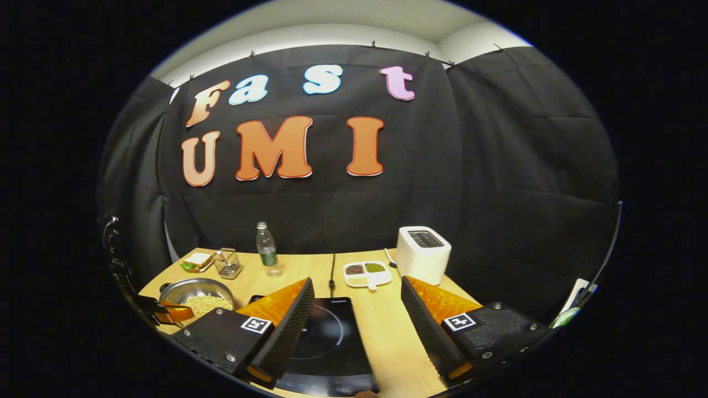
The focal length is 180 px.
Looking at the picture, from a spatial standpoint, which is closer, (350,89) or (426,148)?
(350,89)

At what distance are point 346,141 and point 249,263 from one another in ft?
2.62

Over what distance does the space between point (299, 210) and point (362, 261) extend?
1.334ft

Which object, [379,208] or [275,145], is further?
[379,208]

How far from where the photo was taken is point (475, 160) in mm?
844

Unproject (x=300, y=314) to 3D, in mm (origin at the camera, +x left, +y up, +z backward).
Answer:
(38, -89, -98)

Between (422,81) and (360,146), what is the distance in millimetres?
690

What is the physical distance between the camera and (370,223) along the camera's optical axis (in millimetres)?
910

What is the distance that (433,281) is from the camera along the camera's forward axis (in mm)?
484

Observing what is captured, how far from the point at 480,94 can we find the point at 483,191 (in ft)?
2.35

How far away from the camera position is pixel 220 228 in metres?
0.77

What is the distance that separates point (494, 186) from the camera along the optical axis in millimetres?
754

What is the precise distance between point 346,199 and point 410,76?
0.94 meters

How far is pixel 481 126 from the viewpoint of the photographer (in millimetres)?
762

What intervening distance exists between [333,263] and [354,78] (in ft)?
3.45

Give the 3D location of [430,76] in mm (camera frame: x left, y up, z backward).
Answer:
(-498, 949, -798)

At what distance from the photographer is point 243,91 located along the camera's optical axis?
0.62 metres

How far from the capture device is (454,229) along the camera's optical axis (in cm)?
98.8

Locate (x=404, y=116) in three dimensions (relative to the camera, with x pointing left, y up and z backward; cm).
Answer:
(-26.6, 53.2, -83.6)

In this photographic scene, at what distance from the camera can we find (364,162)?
854 millimetres

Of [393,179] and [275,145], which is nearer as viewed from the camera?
[275,145]
